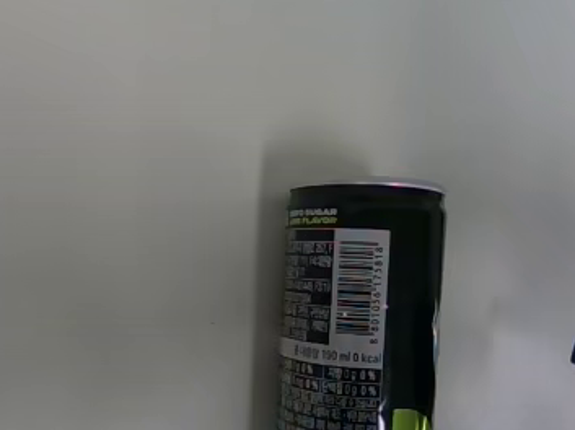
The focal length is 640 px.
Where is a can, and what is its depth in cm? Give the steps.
Pixel: (357, 352)
Endpoints: (281, 343), (437, 352)
Size in pixels = √((437 - 281)² + (352 - 343)²) = 156 px
Actual size ≈ 5.0 cm
Depth = focal length × actual size / size in pixels = 640 × 5.0 / 156 = 20.5 cm
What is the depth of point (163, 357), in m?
0.209
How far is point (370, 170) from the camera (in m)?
0.256
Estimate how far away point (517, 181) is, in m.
0.311
